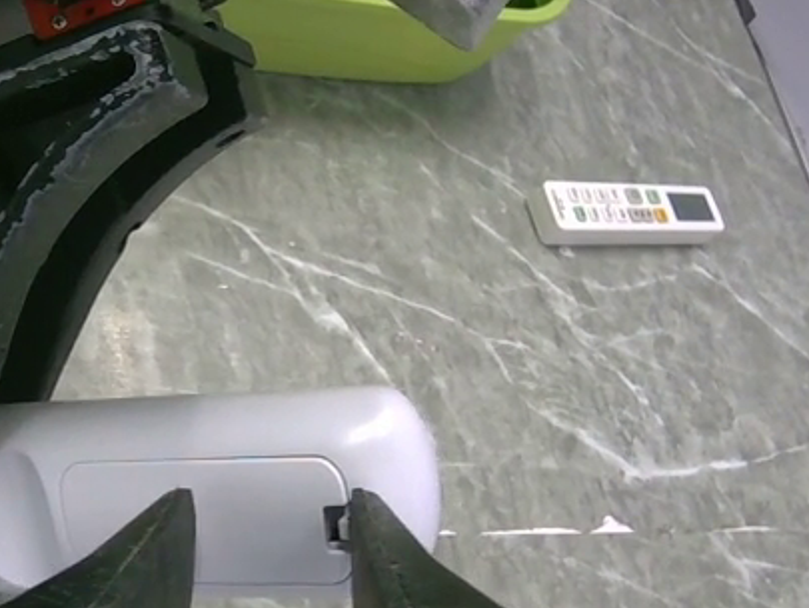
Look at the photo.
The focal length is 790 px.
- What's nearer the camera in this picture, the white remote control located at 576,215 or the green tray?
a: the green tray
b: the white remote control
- a
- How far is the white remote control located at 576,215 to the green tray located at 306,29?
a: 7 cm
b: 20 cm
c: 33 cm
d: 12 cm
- b
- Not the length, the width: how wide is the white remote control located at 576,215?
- 4 cm.
